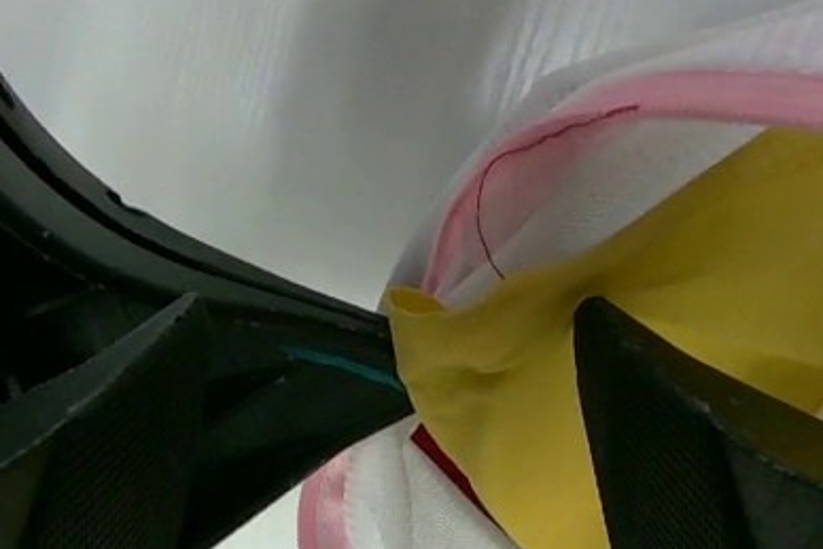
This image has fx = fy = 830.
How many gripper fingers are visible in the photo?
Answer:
Two gripper fingers
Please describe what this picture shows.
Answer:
The picture is a close view of yellow fabric and a white mesh item with pink trim beside a curved black object on a pale surface, with dark gripper fingers at the lower edge.
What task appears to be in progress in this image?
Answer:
A gripper appears to be handling fabric items.
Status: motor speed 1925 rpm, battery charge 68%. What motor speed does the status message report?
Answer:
The reported motor speed is 1925 rpm.
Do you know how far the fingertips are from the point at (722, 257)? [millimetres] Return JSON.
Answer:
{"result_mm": 76}
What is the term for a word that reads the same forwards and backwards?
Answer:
A palindrome
